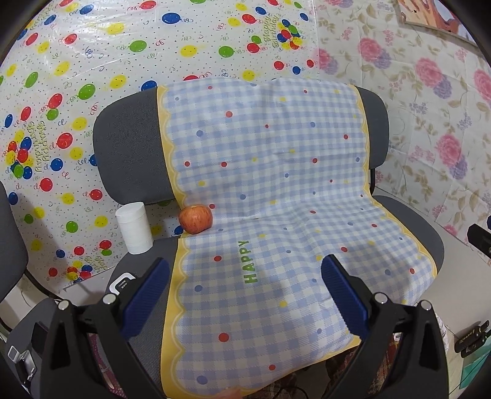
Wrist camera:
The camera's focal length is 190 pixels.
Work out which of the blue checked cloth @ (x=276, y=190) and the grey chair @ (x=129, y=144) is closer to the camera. grey chair
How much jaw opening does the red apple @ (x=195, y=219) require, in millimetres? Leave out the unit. 80
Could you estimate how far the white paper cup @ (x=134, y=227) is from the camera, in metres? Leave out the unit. 0.362
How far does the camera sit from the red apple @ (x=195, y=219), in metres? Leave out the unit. 0.426
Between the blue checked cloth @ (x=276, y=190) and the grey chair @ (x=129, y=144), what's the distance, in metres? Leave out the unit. 0.388
